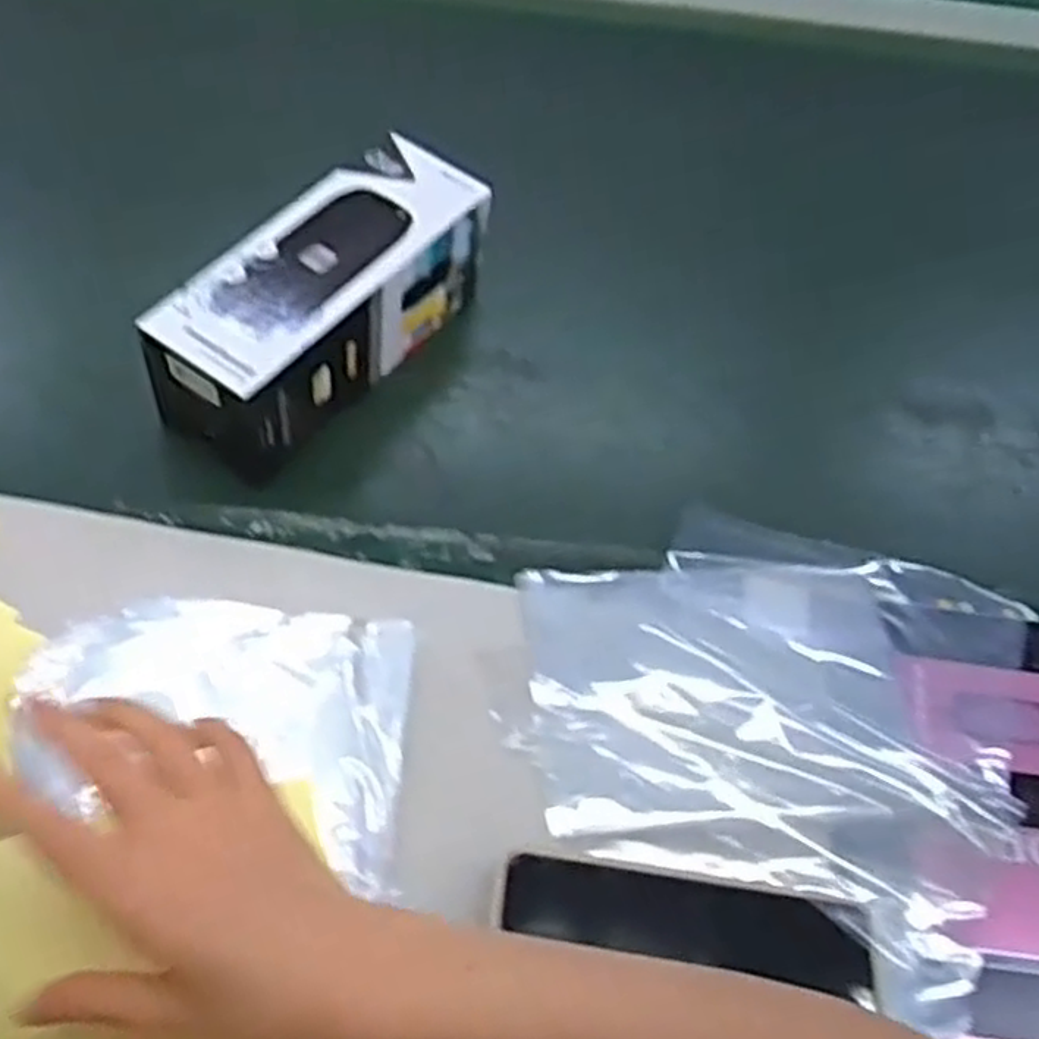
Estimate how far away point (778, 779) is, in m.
0.473
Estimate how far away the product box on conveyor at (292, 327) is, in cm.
56.0
